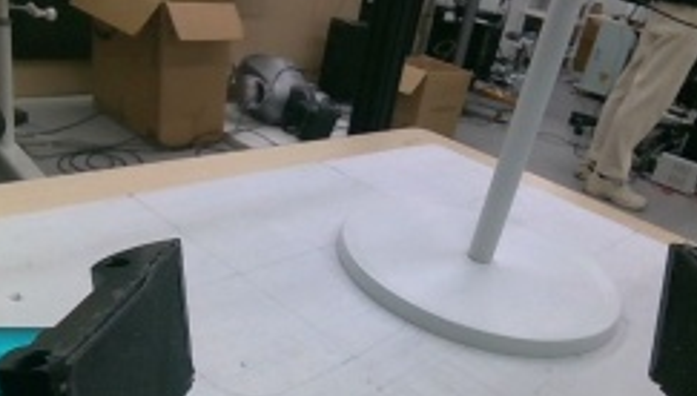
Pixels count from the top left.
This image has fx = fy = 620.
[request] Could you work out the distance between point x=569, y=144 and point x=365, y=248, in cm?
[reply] 337.7 cm
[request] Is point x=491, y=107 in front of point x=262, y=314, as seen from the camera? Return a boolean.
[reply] false
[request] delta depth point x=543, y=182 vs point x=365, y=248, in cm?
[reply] 27.3 cm
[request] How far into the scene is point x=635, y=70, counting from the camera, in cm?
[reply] 274.3 cm
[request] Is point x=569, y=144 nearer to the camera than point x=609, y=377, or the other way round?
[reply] point x=609, y=377
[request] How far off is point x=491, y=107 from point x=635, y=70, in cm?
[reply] 116.8 cm
